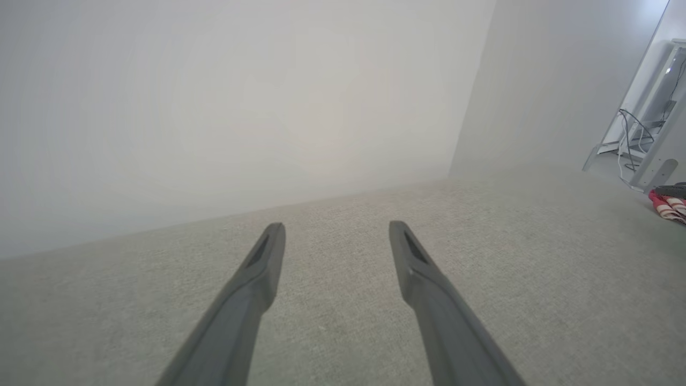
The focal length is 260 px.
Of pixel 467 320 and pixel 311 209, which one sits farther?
pixel 311 209

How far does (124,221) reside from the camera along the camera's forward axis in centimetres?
43.4

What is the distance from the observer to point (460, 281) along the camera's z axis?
22.5cm

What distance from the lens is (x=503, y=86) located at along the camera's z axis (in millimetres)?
667

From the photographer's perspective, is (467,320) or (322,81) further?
(322,81)

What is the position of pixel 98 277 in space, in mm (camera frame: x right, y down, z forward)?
(-222, 84, 231)

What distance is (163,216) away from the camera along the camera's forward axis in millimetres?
457

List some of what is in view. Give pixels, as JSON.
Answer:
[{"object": "metal stand", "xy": [651, 160]}]

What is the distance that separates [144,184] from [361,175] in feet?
1.334

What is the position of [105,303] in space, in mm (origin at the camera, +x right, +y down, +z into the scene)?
(-192, 96, 205)

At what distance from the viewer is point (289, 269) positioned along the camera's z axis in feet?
0.777

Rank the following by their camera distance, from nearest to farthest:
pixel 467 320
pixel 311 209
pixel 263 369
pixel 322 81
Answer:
1. pixel 467 320
2. pixel 263 369
3. pixel 311 209
4. pixel 322 81

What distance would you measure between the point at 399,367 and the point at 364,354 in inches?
0.89

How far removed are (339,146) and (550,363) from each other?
448mm

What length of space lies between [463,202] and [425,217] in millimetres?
72

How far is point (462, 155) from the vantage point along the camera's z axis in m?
0.713

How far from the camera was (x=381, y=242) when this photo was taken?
0.273 m

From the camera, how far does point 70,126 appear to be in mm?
352
